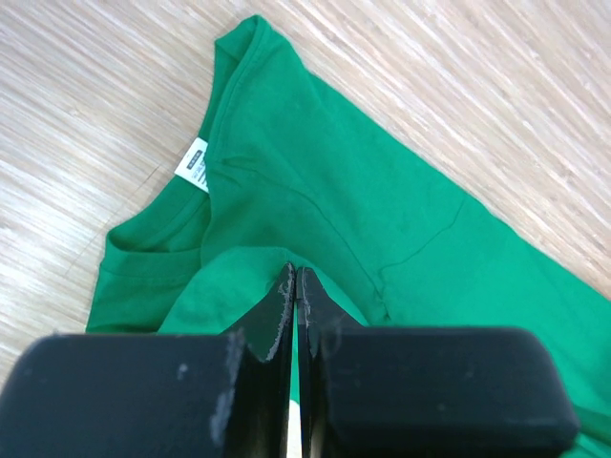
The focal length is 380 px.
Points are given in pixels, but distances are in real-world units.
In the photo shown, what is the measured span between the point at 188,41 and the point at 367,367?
0.925 feet

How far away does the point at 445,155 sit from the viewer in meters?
0.319

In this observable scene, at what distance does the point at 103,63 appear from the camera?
0.817 feet

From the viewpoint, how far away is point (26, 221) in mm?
250

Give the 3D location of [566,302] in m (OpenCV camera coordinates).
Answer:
(0.261, 0.072, 0.371)

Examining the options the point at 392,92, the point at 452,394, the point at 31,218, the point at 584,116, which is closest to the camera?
the point at 452,394

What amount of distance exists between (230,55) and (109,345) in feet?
0.872

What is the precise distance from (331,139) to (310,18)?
0.091 m

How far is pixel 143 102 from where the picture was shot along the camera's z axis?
0.258 metres

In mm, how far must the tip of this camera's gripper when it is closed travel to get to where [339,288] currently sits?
162

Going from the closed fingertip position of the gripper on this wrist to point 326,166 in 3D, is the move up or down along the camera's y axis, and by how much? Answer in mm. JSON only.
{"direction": "up", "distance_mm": 68}

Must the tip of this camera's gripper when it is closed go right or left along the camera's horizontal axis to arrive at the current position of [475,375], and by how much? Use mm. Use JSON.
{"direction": "right", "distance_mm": 18}

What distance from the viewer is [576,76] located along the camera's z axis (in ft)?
1.116

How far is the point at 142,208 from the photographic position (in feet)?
0.876

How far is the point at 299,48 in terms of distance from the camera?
0.278 meters

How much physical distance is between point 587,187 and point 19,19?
0.481 meters

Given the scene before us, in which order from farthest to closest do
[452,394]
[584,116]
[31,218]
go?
1. [584,116]
2. [31,218]
3. [452,394]

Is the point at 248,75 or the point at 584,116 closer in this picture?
the point at 248,75

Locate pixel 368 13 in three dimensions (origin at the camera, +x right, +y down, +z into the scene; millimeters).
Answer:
(48, -168, 287)

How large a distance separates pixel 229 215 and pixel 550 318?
1.079 ft

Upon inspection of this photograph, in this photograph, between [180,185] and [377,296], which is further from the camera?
[377,296]

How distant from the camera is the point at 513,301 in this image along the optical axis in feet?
1.164

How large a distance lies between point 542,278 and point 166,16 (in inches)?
15.43

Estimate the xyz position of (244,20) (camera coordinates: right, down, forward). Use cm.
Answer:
(-4.2, -14.5, 25.6)

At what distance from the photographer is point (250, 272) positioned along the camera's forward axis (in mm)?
244

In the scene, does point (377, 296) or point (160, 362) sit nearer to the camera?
point (160, 362)

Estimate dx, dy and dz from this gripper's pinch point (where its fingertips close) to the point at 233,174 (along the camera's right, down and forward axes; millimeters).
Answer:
(-49, -59, 119)
